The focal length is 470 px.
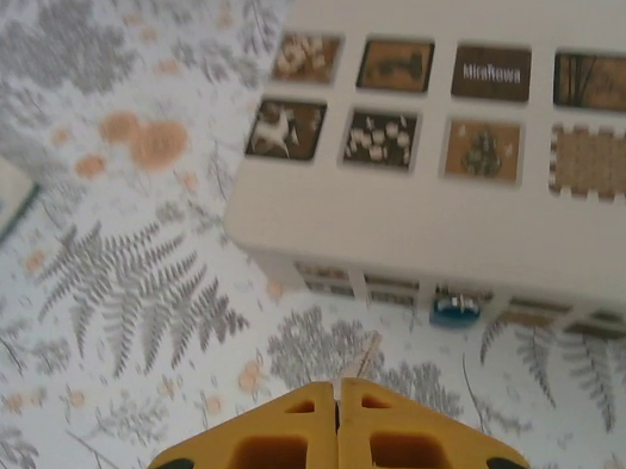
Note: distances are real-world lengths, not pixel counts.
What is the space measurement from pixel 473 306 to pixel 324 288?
0.090 m

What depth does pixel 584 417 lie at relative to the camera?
24.8 cm

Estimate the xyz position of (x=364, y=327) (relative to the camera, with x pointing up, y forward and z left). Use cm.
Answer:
(-5.7, 28.7, -3.2)

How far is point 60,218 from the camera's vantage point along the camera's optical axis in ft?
1.169

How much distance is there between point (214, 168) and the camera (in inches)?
13.87

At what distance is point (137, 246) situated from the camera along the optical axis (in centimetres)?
33.6

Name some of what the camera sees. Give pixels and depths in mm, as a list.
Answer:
- key [365,358]: 279 mm
- padlock [456,305]: 238 mm
- beige box [464,163]: 225 mm
- flower-printed table [107,307]: 321 mm

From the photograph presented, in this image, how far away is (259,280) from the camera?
311mm

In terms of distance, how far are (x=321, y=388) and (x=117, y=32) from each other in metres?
0.438

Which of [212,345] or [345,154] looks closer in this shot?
[345,154]

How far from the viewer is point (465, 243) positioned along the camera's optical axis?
0.689 ft

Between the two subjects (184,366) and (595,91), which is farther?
(184,366)

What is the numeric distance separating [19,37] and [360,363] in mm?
432

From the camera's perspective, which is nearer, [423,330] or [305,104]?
[305,104]

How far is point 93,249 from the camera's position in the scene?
0.341 metres

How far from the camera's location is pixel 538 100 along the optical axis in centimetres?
23.2

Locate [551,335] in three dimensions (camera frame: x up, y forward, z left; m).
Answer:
(-0.059, 0.267, -0.139)

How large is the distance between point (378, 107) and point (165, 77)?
227 millimetres
